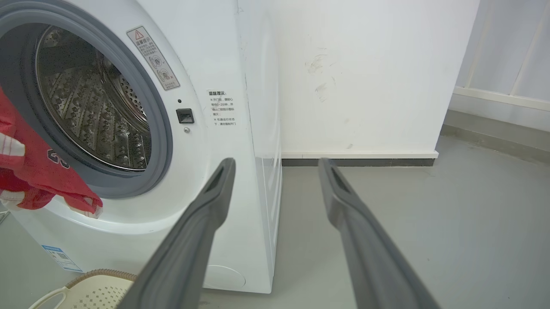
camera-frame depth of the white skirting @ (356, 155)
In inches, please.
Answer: Roughly 38.2 in.
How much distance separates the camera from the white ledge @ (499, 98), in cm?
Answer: Roughly 110.9 cm.
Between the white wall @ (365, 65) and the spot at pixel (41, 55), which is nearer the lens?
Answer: The spot at pixel (41, 55).
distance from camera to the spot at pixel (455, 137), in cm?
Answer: Roughly 119.0 cm.
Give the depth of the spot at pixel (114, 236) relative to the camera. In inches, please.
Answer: Roughly 18.0 in.
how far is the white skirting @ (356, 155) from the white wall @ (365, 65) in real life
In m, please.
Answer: Roughly 0.385 m.
